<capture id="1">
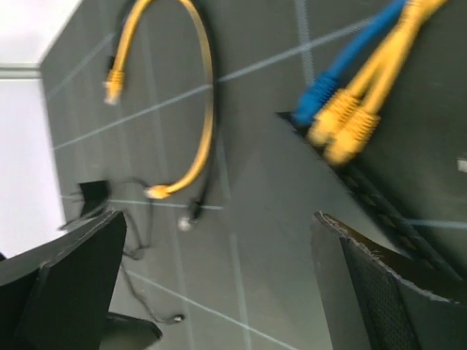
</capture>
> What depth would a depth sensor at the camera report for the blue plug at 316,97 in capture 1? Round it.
21 cm.
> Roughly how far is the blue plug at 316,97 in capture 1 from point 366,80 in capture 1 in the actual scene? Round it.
3 cm.
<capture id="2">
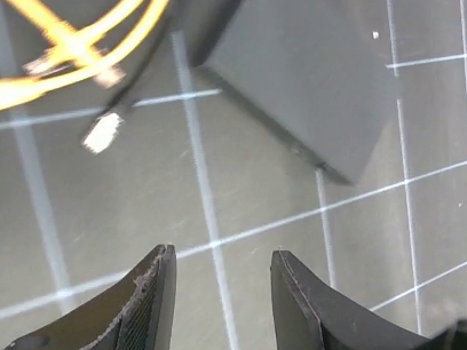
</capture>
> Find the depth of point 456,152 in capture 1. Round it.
17 cm.
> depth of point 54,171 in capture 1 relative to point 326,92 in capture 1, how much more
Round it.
65 cm.
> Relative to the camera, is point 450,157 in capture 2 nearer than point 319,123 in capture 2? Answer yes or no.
No.
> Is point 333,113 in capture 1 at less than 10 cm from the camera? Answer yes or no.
No.
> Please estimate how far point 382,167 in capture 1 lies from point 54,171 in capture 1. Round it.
83 cm.
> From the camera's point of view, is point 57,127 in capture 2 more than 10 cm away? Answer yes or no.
Yes.
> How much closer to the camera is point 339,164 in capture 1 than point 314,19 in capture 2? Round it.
13 cm.
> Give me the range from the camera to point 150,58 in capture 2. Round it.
30 cm.
